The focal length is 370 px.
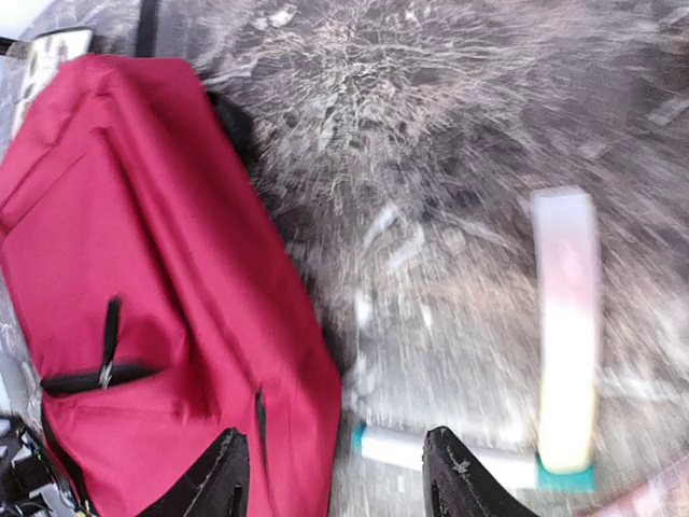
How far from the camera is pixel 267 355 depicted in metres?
0.153

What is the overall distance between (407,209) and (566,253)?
7.0 cm

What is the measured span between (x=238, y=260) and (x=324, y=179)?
0.185 feet

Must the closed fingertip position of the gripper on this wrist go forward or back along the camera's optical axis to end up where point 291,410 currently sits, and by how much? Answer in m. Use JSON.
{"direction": "forward", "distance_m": 0.062}

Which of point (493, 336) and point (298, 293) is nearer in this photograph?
point (493, 336)

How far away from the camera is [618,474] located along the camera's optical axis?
4.78 inches

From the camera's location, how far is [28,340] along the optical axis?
27.3 cm

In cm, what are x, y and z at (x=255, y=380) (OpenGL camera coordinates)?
(-3.8, -5.8, -16.7)

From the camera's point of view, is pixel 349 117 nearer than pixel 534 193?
No

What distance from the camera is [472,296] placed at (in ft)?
0.491

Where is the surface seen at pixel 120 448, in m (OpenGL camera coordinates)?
(-0.182, -0.161, -0.249)

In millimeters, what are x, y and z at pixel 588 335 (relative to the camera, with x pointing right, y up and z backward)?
(98, -29, -117)

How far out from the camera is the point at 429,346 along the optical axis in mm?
160

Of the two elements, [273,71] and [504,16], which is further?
[273,71]

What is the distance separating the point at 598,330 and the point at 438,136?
105 mm

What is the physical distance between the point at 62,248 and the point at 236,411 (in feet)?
0.586

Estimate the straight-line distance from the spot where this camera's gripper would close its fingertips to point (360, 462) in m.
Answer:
0.107

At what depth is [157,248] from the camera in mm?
181

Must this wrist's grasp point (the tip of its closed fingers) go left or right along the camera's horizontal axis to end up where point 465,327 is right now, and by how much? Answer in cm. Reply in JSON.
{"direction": "right", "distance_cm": 5.7}

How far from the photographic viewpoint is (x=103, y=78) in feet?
0.487

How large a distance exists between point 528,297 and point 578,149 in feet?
0.216

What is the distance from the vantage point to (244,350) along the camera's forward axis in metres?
0.163

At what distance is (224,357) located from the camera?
173 millimetres

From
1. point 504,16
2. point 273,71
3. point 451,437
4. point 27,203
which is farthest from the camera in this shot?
point 27,203

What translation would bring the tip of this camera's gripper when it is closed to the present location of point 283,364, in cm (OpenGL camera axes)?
(-2.2, 0.7, -5.7)

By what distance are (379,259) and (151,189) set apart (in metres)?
0.115

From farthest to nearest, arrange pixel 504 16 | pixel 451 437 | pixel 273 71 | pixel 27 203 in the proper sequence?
pixel 27 203 → pixel 273 71 → pixel 504 16 → pixel 451 437
